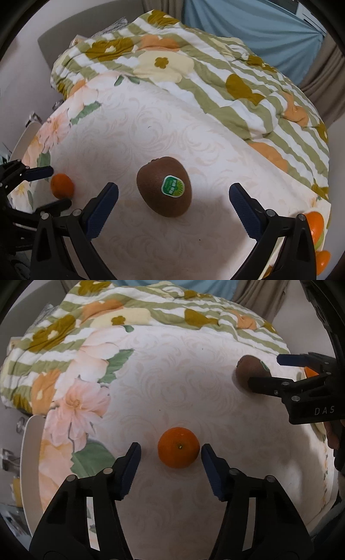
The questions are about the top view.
The width of the green sticker at (165, 186) is 2.1 centimeters.
Looking through the camera, the green sticker at (165, 186) is about 11.3 centimeters away.
